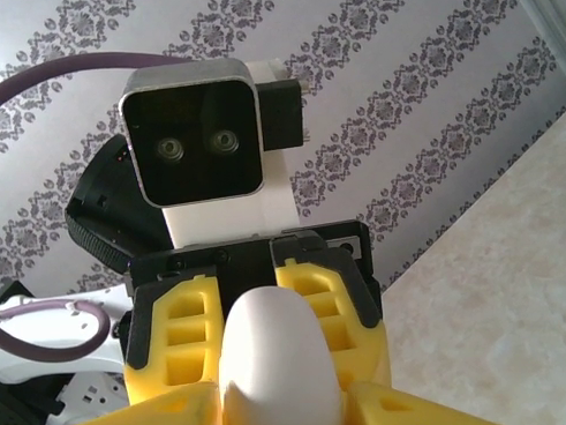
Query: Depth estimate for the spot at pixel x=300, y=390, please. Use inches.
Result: 3 inches
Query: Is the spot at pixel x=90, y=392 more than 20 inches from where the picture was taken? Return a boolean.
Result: false
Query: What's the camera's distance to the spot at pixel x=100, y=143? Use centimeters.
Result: 68 centimeters
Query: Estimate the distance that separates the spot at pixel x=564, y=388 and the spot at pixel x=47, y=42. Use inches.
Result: 30 inches
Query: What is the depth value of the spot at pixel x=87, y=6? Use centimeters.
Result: 63 centimeters
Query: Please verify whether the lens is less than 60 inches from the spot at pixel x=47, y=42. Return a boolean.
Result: true
